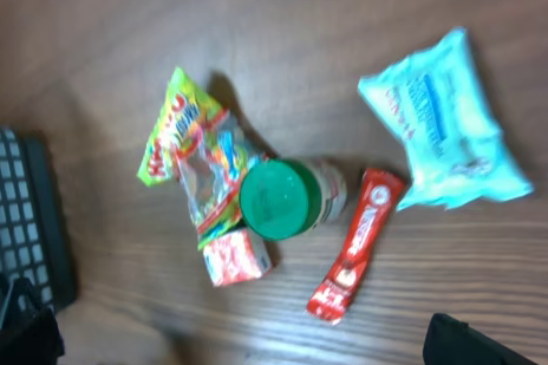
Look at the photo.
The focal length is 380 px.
In order to align with the small can @ 293,191, should the arm translate left or right? right
What left-right shift would put the TCP in line with the red stick pack @ 330,302? right 82 mm
What's the forward offset of the small can @ 293,191 from the fingertips along the tool axis? 196 mm
